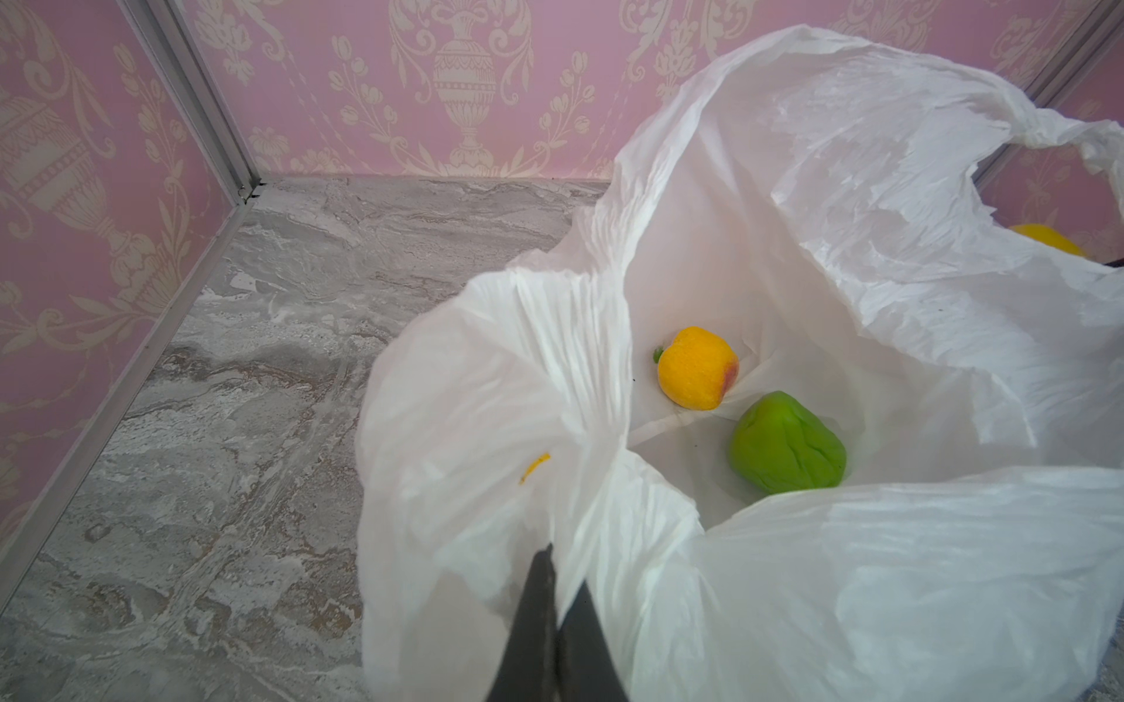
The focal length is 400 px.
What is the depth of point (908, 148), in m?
0.175
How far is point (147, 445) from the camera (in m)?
0.305
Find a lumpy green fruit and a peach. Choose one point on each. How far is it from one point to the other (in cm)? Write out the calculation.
Lumpy green fruit: pixel (788, 449), depth ≈ 27.7 cm
Peach: pixel (698, 369), depth ≈ 33.3 cm
Offset in the image plane ≈ 6.6 cm
Depth offset = 33.3 − 27.7 = 5.6 cm
Distance = √(offset in the image plane² + depth offset²) = √(6.6² + 5.6²) = 8.7 cm
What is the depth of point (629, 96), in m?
0.559
